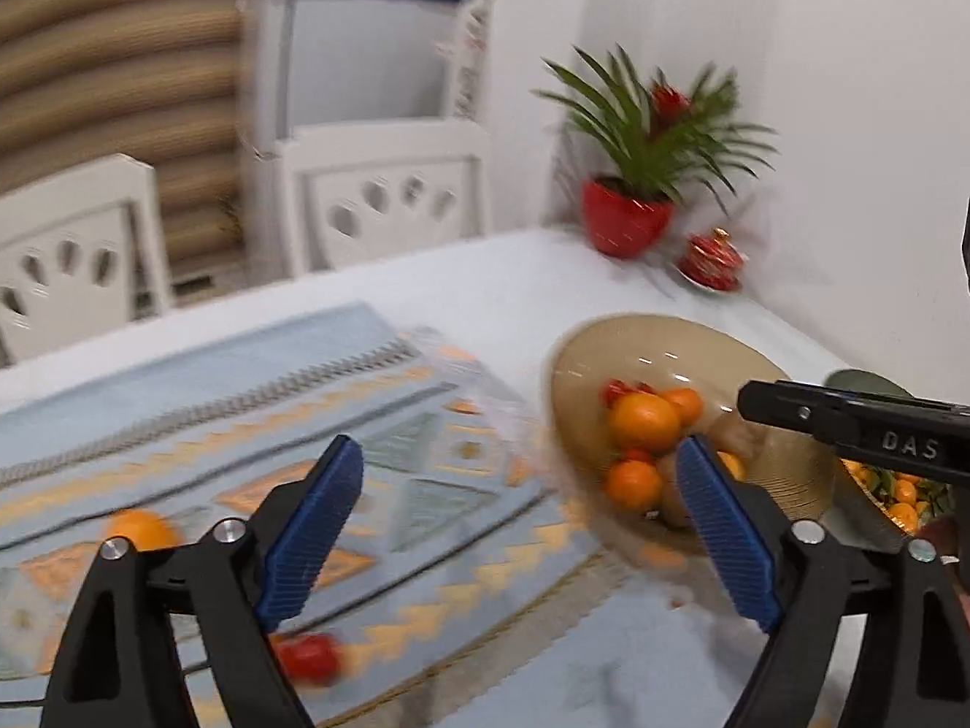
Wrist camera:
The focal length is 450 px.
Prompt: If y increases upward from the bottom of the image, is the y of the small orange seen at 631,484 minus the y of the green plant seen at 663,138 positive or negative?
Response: Negative

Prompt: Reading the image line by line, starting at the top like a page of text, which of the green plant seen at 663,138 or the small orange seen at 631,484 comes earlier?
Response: The green plant

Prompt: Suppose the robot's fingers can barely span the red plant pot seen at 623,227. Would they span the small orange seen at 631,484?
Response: Yes

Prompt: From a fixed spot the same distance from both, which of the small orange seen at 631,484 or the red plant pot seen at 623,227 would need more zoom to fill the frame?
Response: The small orange

